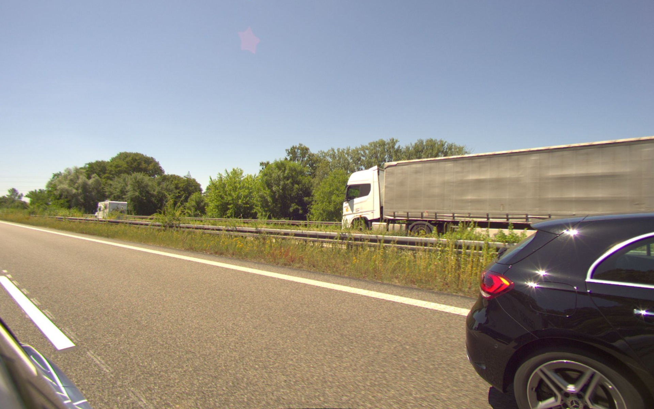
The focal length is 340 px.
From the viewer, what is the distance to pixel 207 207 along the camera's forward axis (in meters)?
64.4

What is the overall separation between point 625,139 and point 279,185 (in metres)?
39.6

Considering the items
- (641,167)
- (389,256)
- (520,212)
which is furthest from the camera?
(520,212)

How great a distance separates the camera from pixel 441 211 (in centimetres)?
1565

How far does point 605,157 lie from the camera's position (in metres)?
12.0

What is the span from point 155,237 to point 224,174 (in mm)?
43446

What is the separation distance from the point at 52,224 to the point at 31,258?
2383 cm

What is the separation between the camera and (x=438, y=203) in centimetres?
1575

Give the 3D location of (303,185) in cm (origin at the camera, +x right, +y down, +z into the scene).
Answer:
(-253, -232, 4677)

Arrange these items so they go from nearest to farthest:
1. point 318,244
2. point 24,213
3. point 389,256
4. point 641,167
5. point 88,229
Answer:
point 389,256, point 318,244, point 641,167, point 88,229, point 24,213

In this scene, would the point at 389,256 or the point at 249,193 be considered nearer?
the point at 389,256

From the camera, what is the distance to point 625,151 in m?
11.6

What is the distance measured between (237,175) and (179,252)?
4666cm

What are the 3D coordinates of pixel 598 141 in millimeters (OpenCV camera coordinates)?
(9840, -2133, 12107)

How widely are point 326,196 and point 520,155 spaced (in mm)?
28727

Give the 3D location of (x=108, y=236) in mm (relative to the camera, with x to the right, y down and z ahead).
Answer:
(-11491, 1734, 18256)

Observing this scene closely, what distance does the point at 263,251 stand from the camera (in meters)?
11.2

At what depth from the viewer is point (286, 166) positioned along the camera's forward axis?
162 ft

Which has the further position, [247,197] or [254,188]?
[247,197]

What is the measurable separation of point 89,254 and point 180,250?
9.57 ft

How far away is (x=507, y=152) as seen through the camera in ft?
46.0

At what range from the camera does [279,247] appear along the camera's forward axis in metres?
10.3

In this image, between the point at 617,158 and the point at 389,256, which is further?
the point at 617,158
